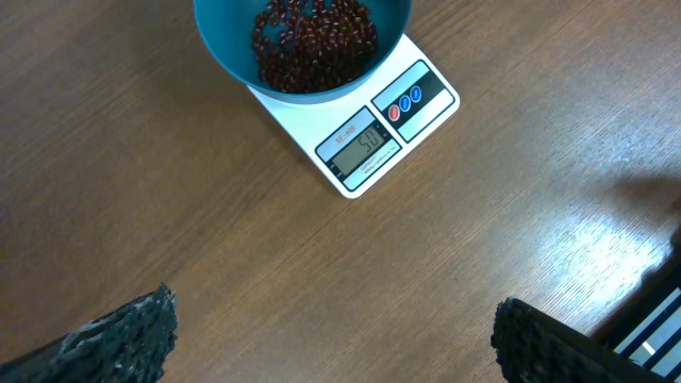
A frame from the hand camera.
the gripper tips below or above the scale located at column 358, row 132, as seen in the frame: Below
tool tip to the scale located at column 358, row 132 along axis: 25.6 centimetres
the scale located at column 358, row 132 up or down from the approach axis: Down
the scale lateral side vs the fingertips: Right
